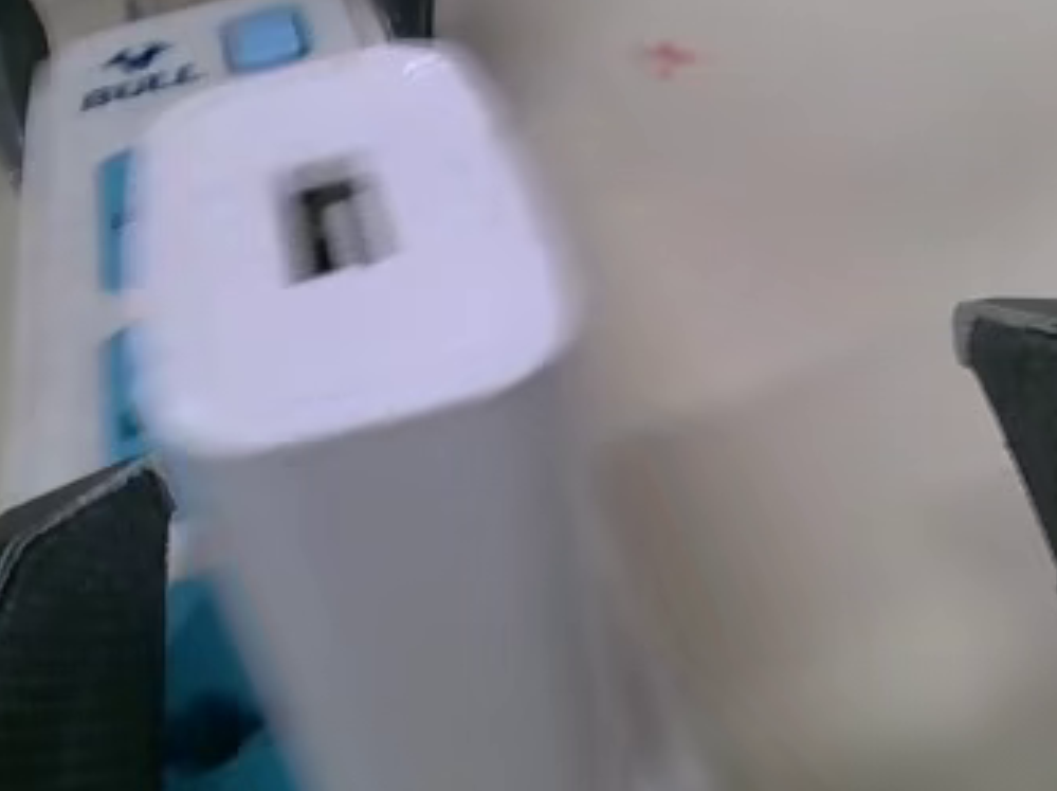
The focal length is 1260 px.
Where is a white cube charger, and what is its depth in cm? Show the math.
Position in the image: (360, 293)
Edges: (208, 527), (576, 417)
Size in pixels = √((576 − 208)² + (527 − 417)²) = 384 px
Real size ≈ 2.3 cm
Depth = focal length × real size / size in pixels = 1260 × 2.3 / 384 = 7.5 cm
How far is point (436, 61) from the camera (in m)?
0.100
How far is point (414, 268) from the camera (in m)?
0.079
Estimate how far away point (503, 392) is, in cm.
7.1
